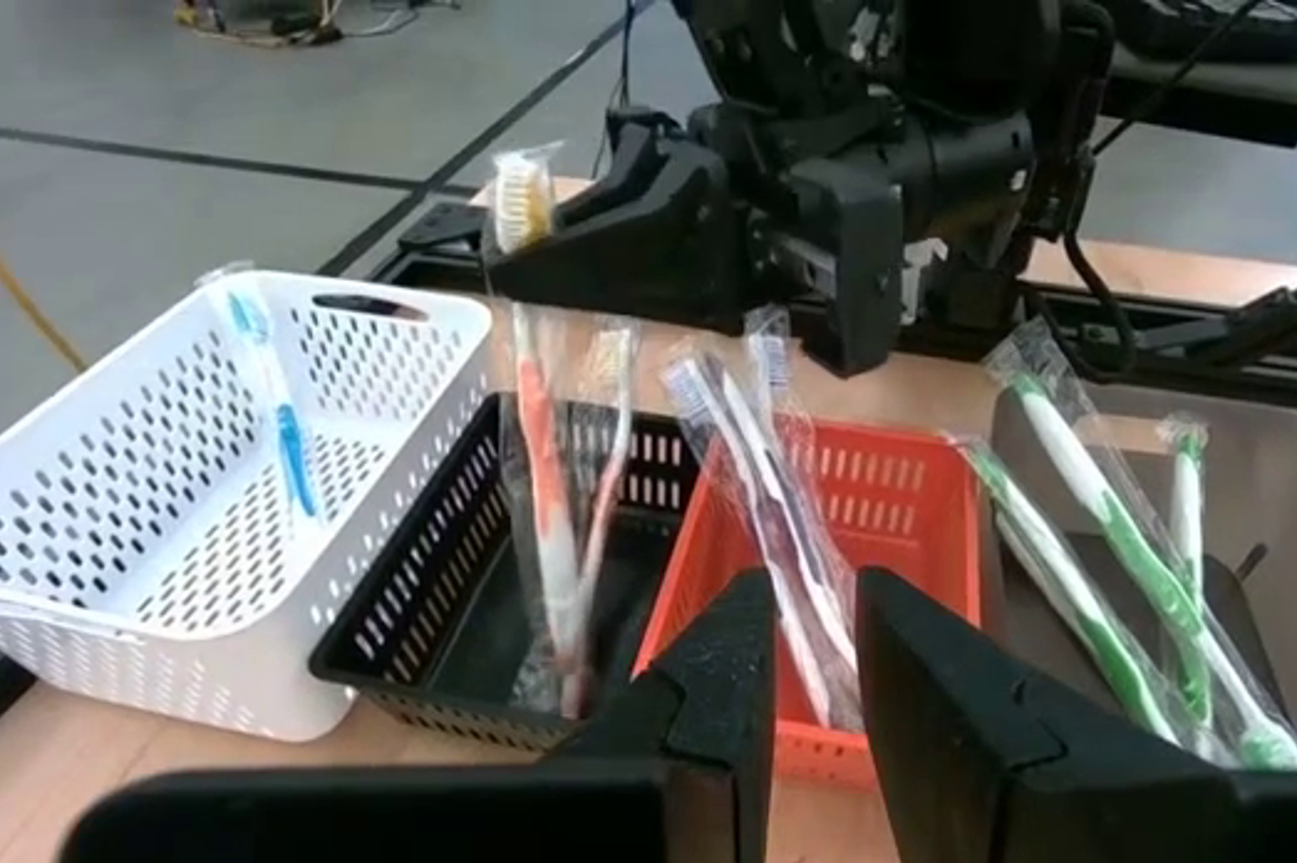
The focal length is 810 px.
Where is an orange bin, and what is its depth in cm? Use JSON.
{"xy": [911, 526], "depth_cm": 36.7}
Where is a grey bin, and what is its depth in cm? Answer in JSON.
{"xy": [1104, 556], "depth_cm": 32.0}
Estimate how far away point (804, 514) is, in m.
0.320
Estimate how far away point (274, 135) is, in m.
2.859
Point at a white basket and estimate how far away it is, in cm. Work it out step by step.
Pixel: (271, 410)
Edge pixels: (99, 698), (282, 274)
Apparent span = sqrt((282 - 99)^2 + (698 - 274)^2) = 462 px
Actual span ≈ 19.5 cm
Distance = focal length * actual span / apparent span = 810 * 19.5 / 462 = 34.2 cm
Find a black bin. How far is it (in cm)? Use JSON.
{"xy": [472, 556], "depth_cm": 35.2}
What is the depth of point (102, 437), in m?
0.330
